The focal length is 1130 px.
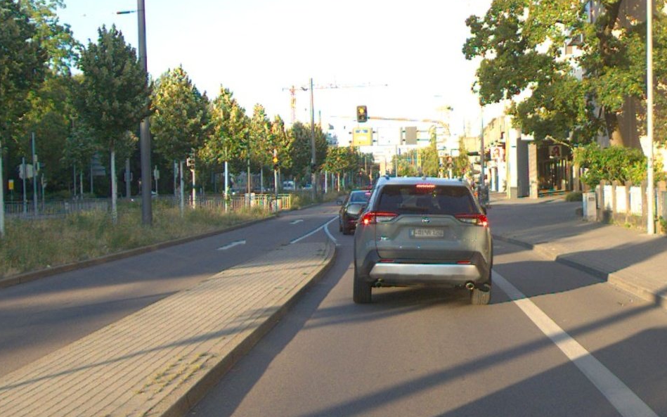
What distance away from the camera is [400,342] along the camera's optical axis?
11479 millimetres

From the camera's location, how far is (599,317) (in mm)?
13825

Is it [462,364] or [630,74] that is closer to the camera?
[462,364]

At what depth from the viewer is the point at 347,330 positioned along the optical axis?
1275 cm

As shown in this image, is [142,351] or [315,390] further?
[142,351]

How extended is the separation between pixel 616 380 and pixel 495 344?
2301mm

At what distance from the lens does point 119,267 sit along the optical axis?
24.1m

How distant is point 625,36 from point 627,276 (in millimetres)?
28944

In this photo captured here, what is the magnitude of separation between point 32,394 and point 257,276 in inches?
420

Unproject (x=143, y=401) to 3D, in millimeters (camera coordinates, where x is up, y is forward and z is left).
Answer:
(-1251, 7934, 1282)

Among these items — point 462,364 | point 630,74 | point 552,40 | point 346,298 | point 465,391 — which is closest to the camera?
point 465,391

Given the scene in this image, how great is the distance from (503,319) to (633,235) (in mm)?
16930

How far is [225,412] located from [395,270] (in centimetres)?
627

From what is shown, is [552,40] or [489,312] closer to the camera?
[489,312]

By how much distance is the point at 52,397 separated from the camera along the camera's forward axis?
8341mm

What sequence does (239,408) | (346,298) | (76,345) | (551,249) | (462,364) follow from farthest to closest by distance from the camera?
(551,249)
(346,298)
(76,345)
(462,364)
(239,408)

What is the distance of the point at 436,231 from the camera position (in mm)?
14116

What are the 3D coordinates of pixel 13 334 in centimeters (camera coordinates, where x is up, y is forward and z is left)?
(-136, 1341, 364)

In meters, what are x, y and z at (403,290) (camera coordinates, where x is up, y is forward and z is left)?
(-0.99, 14.44, -0.90)

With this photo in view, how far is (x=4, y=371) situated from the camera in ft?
34.8

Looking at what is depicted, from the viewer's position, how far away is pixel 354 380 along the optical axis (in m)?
9.17

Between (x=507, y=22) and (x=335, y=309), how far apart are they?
103ft

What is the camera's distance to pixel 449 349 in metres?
11.0
